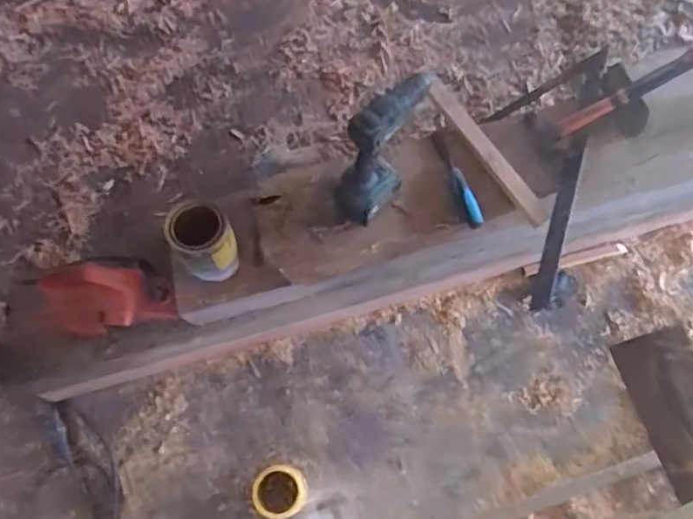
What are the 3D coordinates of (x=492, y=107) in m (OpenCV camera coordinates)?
(0.382, -0.396, 1.565)

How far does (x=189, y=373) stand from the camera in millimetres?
1355

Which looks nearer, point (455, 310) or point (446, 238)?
point (446, 238)

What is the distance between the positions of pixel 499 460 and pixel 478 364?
8.46 inches

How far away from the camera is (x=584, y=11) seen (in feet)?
5.587

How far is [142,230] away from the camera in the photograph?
147.2cm

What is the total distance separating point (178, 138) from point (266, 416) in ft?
2.416

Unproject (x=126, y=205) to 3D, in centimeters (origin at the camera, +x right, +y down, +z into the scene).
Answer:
(-54.2, -13.5, 152.9)

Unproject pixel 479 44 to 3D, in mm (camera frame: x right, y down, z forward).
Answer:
(371, -597, 1671)

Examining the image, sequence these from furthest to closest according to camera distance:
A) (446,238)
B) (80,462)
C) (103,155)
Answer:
(103,155) > (80,462) > (446,238)

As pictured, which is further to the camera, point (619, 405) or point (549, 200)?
point (619, 405)

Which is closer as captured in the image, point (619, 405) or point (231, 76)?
point (619, 405)

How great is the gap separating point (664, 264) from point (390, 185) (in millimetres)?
788

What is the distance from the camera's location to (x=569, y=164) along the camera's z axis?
115.2 cm

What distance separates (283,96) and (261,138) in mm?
137

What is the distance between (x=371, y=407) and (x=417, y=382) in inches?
4.60

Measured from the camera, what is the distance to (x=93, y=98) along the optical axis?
1641 millimetres

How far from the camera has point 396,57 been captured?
5.440 feet

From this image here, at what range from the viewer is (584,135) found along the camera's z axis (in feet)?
3.762

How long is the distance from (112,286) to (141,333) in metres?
0.118

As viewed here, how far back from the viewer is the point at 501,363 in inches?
54.03

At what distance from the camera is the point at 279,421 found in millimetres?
1307

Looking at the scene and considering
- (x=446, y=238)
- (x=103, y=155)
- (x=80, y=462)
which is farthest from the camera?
(x=103, y=155)
